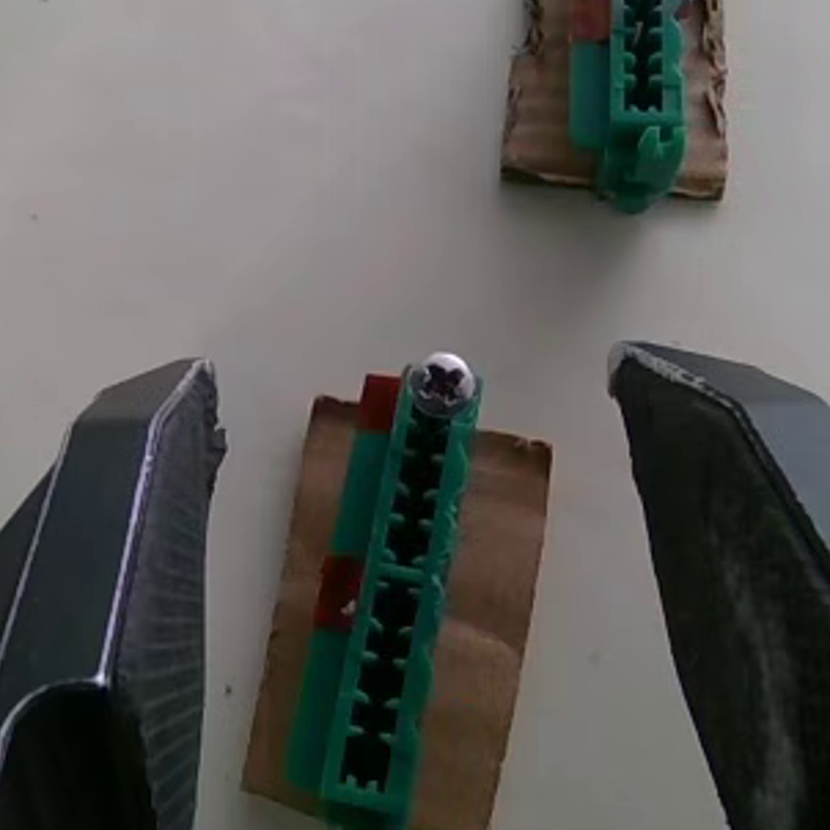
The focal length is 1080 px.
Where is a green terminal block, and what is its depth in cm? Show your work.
Location: (391, 553)
Opposite edges: (320, 592), (445, 615)
Size in the image = sqrt((445 - 320)**2 + (615 - 592)**2) = 127 px
Physical size ~ 1.3 cm
Depth = focal length * physical size / size in the image = 1080 * 1.3 / 127 = 11.1 cm
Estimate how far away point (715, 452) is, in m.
0.078
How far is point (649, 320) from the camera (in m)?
0.127
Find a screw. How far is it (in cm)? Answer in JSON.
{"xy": [446, 383], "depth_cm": 10.9}
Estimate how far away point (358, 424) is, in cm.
11.6
